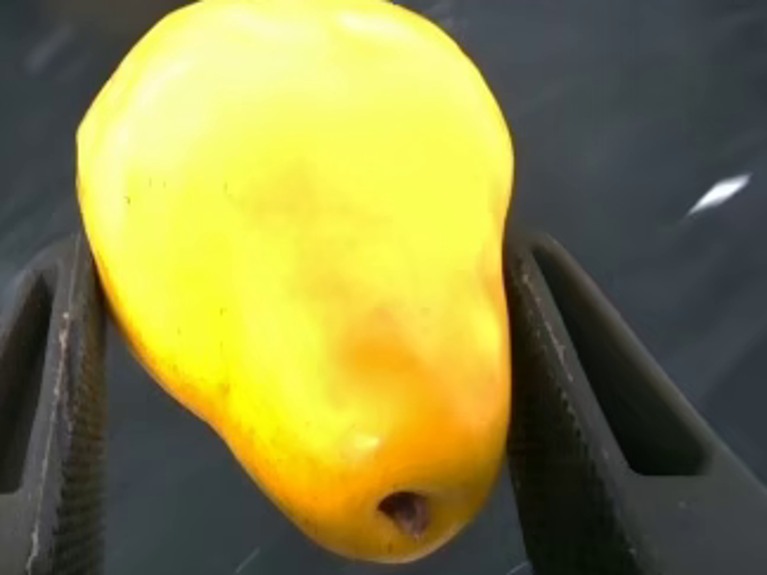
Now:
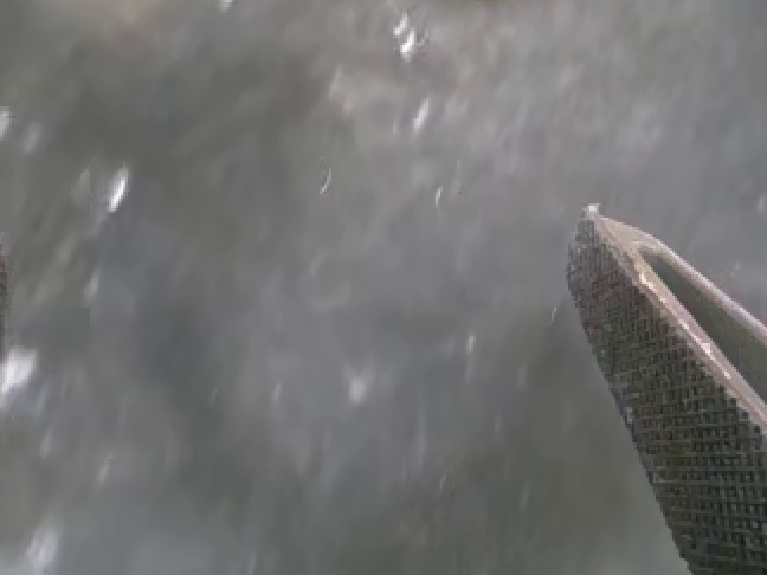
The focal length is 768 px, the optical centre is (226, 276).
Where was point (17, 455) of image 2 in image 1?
hidden
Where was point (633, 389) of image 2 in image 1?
on the gripper
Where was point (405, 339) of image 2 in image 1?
hidden
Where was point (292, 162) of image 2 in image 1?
hidden
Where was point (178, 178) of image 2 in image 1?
hidden
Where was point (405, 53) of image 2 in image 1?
hidden
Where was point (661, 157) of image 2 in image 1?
[603, 178]
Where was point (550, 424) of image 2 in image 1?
hidden
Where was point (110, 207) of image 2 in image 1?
hidden
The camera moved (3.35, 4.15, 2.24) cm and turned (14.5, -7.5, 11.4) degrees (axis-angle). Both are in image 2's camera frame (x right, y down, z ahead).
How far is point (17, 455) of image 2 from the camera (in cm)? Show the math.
Match in image 1: hidden, so can't triangulate
Depth by eye ≈ 19.8 cm
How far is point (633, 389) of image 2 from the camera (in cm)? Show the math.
Match in image 1: it moves with the camera, so can't triangulate
Depth by eye ≈ 10.3 cm
